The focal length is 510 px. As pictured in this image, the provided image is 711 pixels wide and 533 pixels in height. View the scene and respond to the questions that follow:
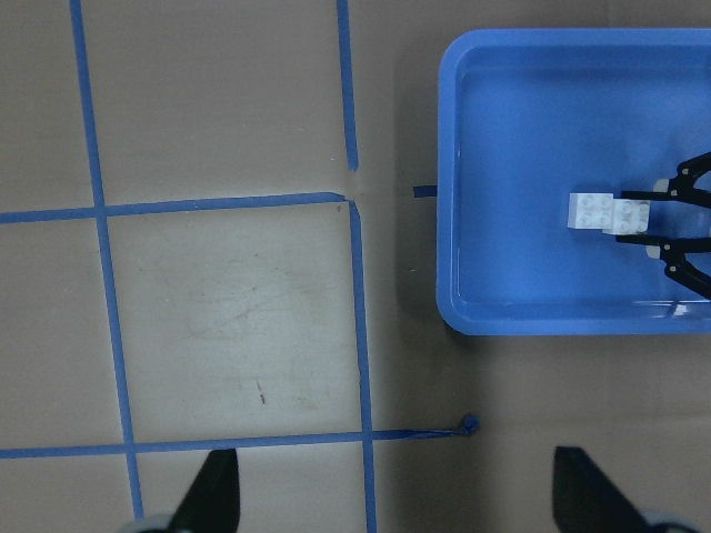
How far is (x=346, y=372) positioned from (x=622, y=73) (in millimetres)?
378

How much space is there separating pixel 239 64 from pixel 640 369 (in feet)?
1.578

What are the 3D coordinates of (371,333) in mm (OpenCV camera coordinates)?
(11, 66, 502)

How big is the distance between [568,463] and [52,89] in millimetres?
526

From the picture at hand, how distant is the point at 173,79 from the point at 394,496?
0.461m

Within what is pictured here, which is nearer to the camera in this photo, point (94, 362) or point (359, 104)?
point (359, 104)

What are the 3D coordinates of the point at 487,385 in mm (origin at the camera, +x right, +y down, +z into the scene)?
(125, 119, 508)

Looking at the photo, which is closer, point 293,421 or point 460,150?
point 460,150

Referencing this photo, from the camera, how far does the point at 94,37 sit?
0.467 metres

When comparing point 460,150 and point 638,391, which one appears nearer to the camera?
point 460,150

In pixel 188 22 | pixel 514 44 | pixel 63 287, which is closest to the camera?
pixel 514 44

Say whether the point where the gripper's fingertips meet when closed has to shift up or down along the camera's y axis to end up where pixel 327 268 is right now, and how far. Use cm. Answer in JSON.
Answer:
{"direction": "up", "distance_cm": 5.6}

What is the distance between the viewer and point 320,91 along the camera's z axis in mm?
471

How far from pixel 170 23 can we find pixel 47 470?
1.507ft

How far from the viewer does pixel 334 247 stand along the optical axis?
49.1 centimetres

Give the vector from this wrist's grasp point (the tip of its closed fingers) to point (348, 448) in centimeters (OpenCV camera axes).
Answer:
(-2.4, 12.6, 35.8)

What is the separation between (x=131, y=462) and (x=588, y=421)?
0.463 m

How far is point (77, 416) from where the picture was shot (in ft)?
1.698

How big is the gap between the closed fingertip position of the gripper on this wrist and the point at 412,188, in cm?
34.9

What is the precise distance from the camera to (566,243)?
1.595 ft

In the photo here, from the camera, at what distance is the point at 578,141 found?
47.3cm

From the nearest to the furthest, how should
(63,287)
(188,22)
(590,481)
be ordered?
(590,481), (188,22), (63,287)

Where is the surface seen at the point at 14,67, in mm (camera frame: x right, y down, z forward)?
(-319, -183, 471)

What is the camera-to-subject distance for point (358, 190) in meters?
0.483

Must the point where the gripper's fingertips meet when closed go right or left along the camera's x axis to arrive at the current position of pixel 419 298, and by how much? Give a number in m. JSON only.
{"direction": "right", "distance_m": 0.045}

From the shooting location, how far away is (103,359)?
0.509 meters

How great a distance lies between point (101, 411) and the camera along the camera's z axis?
0.517 metres
